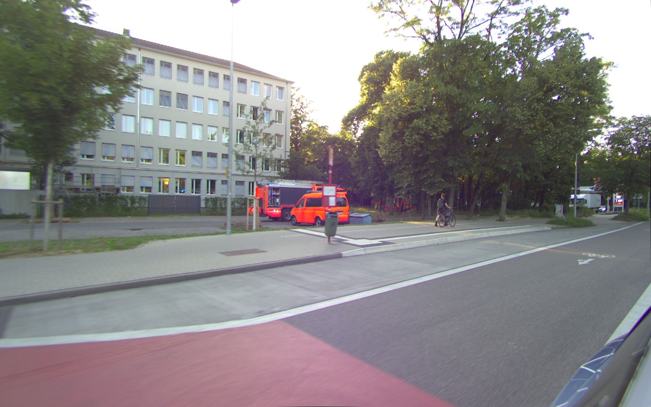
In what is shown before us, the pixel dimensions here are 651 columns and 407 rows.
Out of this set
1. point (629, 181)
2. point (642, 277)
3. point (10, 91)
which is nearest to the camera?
point (642, 277)

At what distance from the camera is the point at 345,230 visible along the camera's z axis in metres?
14.6

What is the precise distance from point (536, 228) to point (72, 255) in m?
22.8

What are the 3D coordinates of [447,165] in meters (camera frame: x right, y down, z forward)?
(9.39, -2.46, 25.10)

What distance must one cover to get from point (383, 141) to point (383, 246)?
769 inches

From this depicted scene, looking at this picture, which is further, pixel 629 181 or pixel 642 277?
pixel 629 181

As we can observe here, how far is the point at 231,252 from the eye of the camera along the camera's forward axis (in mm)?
9241

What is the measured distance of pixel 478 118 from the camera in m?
23.5

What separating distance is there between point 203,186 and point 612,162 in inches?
1813

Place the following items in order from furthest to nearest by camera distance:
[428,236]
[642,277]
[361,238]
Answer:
[428,236] > [361,238] > [642,277]

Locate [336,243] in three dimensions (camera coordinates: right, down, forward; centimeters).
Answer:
(51, 136, 1103)

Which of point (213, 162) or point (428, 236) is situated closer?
point (428, 236)

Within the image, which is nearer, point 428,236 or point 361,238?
point 361,238

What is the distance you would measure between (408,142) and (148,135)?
2919 cm

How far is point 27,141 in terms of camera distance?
8.36 meters

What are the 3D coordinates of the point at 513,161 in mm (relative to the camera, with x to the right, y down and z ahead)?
(13963, -2657, 24435)

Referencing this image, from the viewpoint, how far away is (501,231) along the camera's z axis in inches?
677

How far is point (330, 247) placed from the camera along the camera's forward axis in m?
10.4

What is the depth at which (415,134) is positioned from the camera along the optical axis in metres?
23.4

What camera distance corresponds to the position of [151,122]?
38.2 metres

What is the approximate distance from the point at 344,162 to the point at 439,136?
1162 inches

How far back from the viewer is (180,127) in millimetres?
43918

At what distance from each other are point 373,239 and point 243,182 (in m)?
34.1
